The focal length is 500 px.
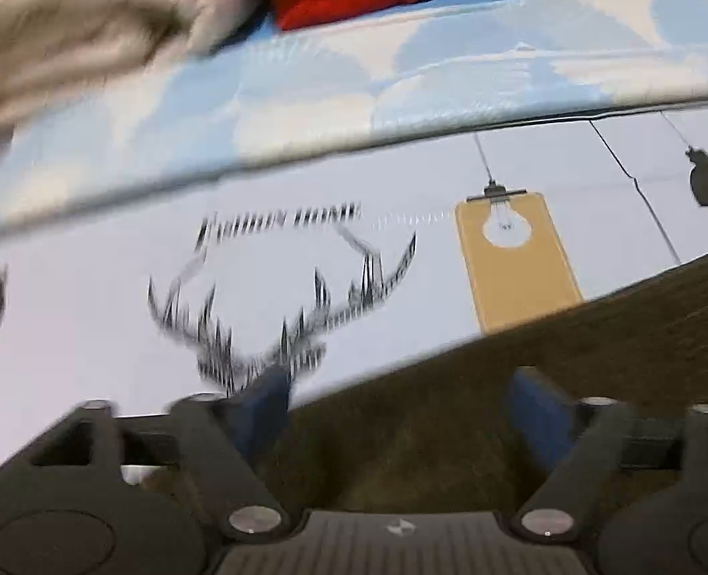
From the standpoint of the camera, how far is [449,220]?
30.9 centimetres

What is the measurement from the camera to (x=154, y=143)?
1.489 ft

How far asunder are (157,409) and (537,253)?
0.784 ft

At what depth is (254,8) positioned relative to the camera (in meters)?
0.57

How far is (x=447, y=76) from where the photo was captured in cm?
41.0

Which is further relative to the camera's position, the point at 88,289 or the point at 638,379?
the point at 88,289

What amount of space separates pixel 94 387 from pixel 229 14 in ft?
1.49

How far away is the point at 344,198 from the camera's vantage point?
0.34 meters

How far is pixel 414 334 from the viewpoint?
0.26 m

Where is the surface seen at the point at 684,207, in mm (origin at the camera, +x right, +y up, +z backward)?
(213, 50, -269)

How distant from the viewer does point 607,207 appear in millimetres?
285

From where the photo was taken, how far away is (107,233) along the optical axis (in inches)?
15.37

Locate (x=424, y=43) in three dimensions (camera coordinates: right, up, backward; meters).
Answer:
(0.069, 0.250, -0.466)

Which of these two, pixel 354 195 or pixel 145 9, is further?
pixel 145 9

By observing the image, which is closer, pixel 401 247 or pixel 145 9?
pixel 401 247

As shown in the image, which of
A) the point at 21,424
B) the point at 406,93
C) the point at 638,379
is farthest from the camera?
the point at 406,93

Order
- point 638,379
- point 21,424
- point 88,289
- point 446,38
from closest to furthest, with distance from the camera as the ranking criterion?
point 638,379 → point 21,424 → point 88,289 → point 446,38

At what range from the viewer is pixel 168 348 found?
0.971 feet

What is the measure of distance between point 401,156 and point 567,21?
0.28 metres

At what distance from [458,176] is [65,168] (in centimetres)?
42.3

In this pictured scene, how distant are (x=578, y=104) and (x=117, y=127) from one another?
1.584 ft

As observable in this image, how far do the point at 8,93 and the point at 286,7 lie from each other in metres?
0.47

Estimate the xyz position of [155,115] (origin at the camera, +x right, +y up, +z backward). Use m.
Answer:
(-0.224, 0.186, -0.500)
